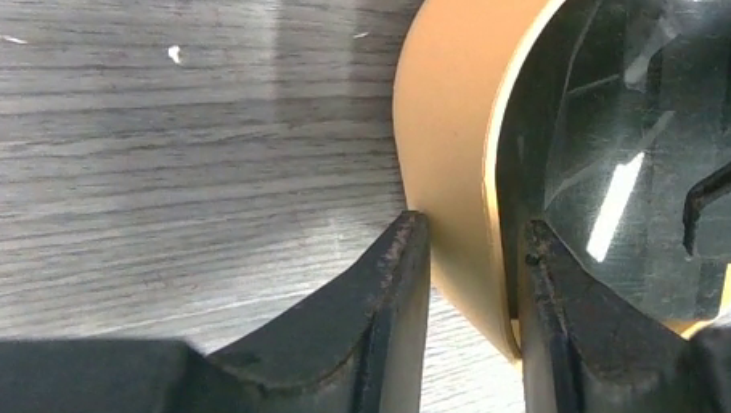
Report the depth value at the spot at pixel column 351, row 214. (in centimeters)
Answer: About 15.9 cm
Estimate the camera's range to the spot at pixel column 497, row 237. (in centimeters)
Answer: About 12.4 cm
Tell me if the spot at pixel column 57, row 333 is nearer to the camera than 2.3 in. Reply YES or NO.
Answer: NO
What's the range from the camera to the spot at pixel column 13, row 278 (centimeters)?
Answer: About 13.4 cm
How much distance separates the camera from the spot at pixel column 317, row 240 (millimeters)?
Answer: About 158 mm
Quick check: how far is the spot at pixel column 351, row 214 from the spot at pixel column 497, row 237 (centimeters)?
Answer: About 4.4 cm
